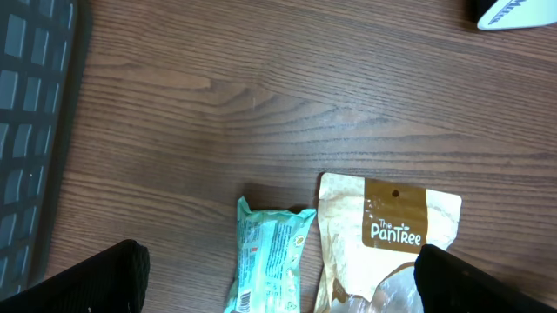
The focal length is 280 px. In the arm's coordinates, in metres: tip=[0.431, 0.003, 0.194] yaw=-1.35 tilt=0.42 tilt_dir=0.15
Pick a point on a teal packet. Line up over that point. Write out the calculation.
Teal packet: at (271, 230)
Where the gripper would land: (272, 182)
Offset right in the picture ~ 0.000 m
Offset up in the picture ~ -0.042 m
Picture right, in the arm's axes = (cos(yaw), sin(yaw)) = (cos(-1.35), sin(-1.35)) = (0.219, -0.976)
Picture up, in the arm's axes = (-sin(yaw), cos(yaw)) = (0.976, 0.219)
Move = offset right * picture right + offset up * picture up = 0.000 * (0.219, -0.976) + (-0.042) * (0.976, 0.219) = (-0.041, -0.009) m
New position = tip + move = (0.431, 0.003) + (-0.041, -0.009) = (0.390, -0.006) m
Distance to move = sqrt((-0.041)**2 + (-0.009)**2) = 0.042 m
Already lined up (within 0.02 m)? 0.042 >= 0.02, so no
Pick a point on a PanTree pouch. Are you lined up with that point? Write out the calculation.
PanTree pouch: at (381, 217)
Where the gripper would land: (272, 182)
Offset right in the picture ~ 0.107 m
Offset up in the picture ~ -0.031 m
Picture right, in the arm's axes = (cos(yaw), sin(yaw)) = (cos(-1.35), sin(-1.35)) = (0.219, -0.976)
Picture up, in the arm's axes = (-sin(yaw), cos(yaw)) = (0.976, 0.219)
Move = offset right * picture right + offset up * picture up = 0.107 * (0.219, -0.976) + (-0.031) * (0.976, 0.219) = (-0.007, -0.111) m
New position = tip + move = (0.431, 0.003) + (-0.007, -0.111) = (0.424, -0.108) m
Distance to move = sqrt((-0.007)**2 + (-0.111)**2) = 0.111 m
Lined up (within 0.02 m)? 0.111 >= 0.02, so no
